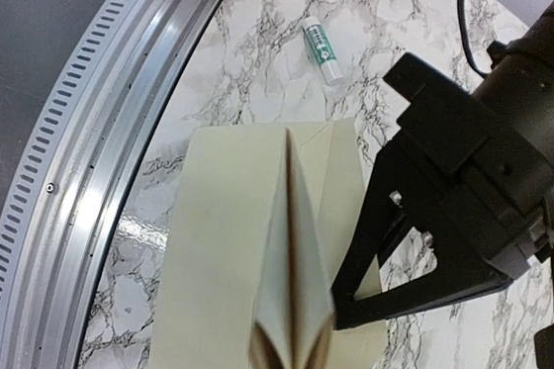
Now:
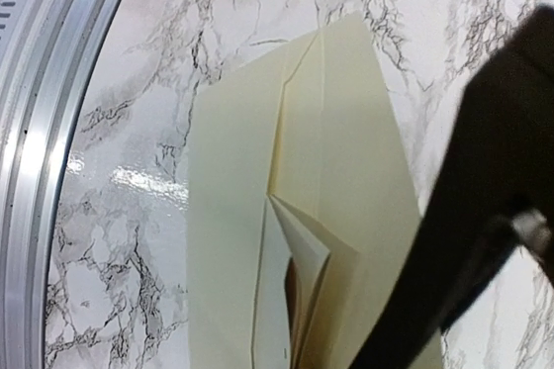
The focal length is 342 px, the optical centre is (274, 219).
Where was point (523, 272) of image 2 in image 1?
[485, 309]
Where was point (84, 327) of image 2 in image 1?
[123, 330]
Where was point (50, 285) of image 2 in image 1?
[99, 292]
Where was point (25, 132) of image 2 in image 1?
[91, 167]
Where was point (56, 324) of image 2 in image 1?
[98, 326]
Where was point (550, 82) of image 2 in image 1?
moved
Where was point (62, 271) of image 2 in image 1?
[112, 282]
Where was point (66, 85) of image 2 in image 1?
[132, 136]
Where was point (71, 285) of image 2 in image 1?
[118, 293]
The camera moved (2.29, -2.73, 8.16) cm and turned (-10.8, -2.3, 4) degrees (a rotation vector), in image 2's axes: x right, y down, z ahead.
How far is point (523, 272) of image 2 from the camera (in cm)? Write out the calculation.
In image 1: (485, 309)
Lens distortion: too large to triangulate
Estimated depth ≈ 29.7 cm
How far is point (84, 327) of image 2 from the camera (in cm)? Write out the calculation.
In image 1: (123, 330)
Lens distortion: too large to triangulate
Estimated depth ≈ 23.1 cm
